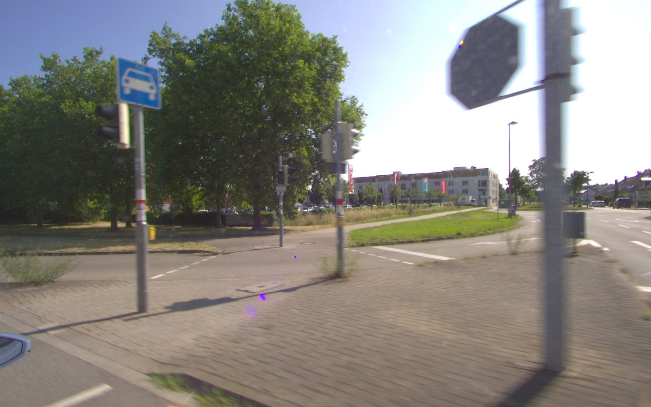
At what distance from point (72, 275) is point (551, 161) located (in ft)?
31.9

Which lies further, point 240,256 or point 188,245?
point 188,245

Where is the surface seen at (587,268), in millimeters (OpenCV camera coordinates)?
(5944, 1284, 7572)

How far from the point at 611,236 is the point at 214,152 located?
22148mm

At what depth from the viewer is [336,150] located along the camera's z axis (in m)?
7.04

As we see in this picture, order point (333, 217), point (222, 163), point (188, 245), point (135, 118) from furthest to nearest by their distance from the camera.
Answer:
point (333, 217) > point (222, 163) > point (188, 245) > point (135, 118)

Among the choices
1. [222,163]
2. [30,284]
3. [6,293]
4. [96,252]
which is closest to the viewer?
[6,293]

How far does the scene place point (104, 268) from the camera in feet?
29.7

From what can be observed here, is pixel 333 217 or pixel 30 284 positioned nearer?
pixel 30 284

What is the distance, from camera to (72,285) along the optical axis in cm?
656

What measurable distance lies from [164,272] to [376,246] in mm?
8339

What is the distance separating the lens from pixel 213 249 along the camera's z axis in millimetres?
12609

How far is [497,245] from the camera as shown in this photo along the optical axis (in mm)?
13156

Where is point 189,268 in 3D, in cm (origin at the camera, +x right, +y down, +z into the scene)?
(-366, 151, 893)

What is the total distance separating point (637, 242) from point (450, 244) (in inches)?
274

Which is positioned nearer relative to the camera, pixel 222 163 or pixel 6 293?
pixel 6 293

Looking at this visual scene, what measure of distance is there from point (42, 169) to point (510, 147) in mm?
39323

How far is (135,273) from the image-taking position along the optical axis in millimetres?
8275

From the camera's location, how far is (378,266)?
28.8 ft

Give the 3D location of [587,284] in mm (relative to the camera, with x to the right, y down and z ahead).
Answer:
(4721, 1303, 6008)

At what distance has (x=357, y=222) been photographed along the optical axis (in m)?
31.5

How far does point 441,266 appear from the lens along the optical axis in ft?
26.9

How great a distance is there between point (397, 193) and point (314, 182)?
34848 millimetres
